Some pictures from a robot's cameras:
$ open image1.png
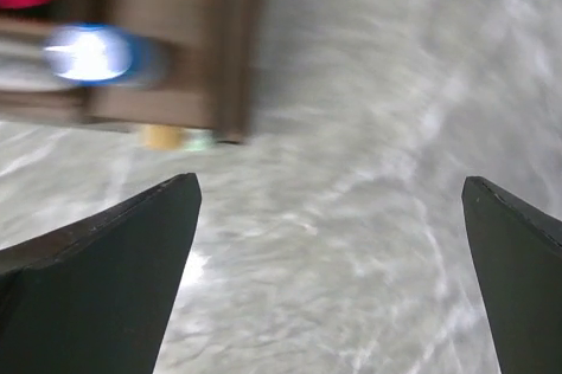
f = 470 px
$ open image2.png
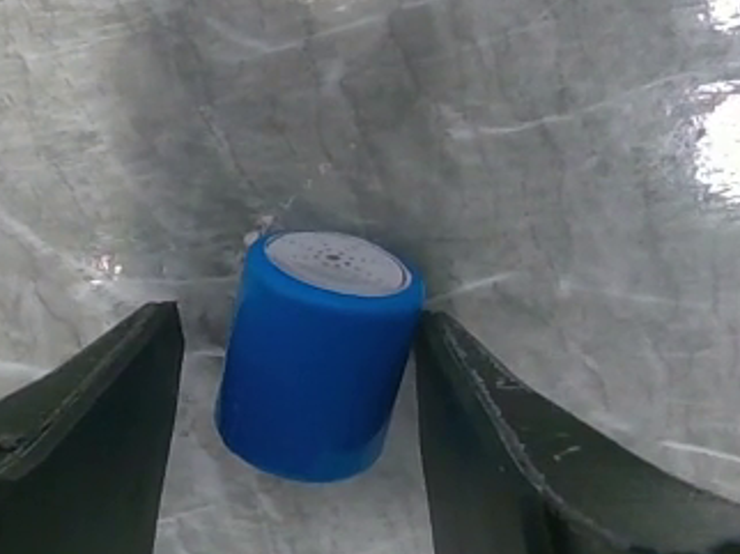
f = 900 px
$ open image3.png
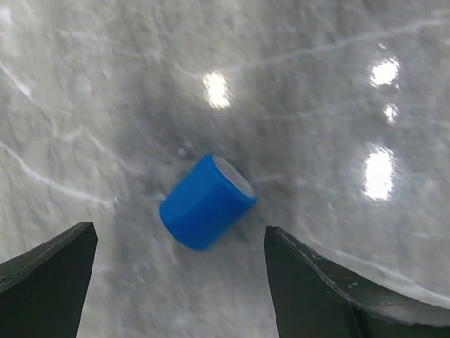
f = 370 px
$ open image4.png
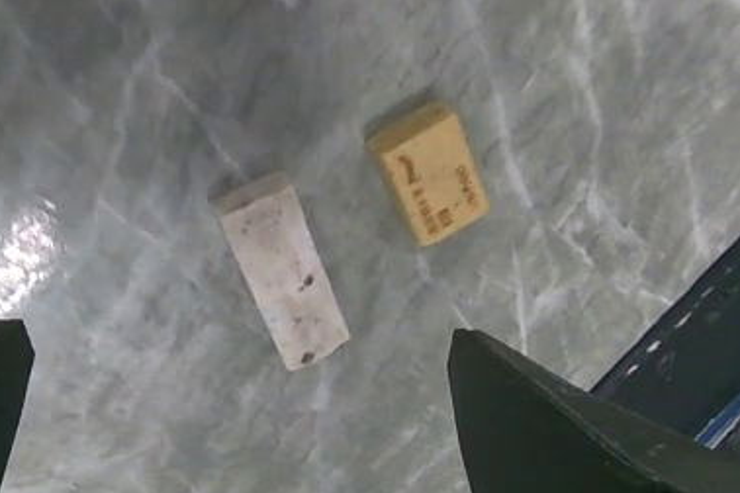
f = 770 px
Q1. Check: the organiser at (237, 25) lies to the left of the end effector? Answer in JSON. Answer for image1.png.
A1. {"value": true}

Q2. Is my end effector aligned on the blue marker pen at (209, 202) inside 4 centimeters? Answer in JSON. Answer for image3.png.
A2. {"value": true}

